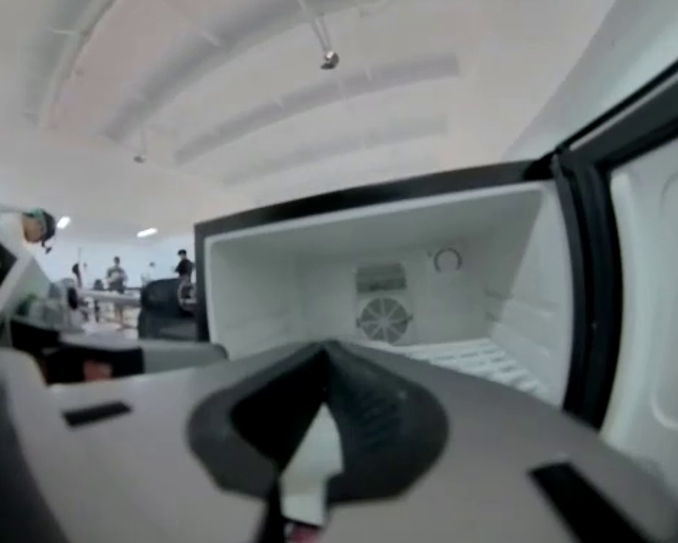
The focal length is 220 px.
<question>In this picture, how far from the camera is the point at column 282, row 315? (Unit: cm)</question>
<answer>around 37.7 centimeters</answer>
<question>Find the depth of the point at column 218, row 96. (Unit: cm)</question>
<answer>around 201.2 centimeters</answer>
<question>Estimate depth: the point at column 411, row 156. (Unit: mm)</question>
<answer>around 2907 millimeters</answer>
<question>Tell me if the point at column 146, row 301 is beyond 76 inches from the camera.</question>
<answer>no</answer>
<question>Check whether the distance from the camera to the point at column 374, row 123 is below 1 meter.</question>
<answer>no</answer>
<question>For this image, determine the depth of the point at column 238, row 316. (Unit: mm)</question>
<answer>around 273 millimeters</answer>
